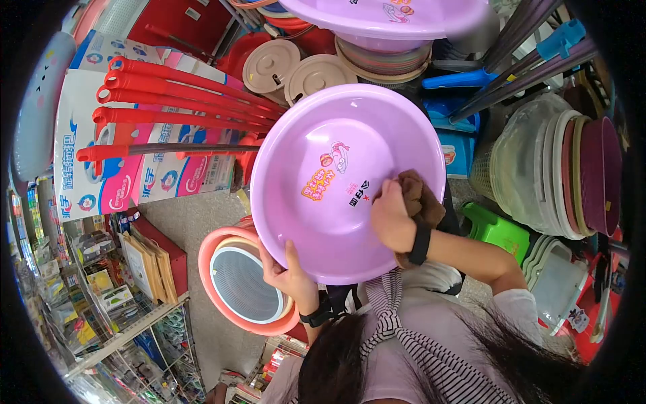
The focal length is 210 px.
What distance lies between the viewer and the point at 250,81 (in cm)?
59.0

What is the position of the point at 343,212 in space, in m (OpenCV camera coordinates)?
(0.045, 0.027, 0.426)

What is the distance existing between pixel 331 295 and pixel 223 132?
2.323ft

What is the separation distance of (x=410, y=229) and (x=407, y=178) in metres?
0.121

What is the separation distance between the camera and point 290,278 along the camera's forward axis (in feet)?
0.961

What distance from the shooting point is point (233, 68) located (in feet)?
2.479

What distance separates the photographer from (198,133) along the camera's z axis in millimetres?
544

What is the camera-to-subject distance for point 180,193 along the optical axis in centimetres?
62.4

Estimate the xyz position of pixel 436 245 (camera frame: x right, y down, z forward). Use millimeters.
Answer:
(165, 66, 257)

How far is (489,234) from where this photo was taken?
18.68 inches

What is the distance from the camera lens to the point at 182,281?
109.2cm

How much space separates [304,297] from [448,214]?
0.367 m

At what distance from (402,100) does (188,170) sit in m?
0.669

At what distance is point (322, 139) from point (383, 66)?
0.881 ft

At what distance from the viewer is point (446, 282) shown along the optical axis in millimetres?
353

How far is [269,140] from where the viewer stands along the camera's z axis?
0.802ft

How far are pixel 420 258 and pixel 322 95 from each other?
25.7cm

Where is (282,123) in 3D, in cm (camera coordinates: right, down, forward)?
(-4.7, -9.4, 24.0)
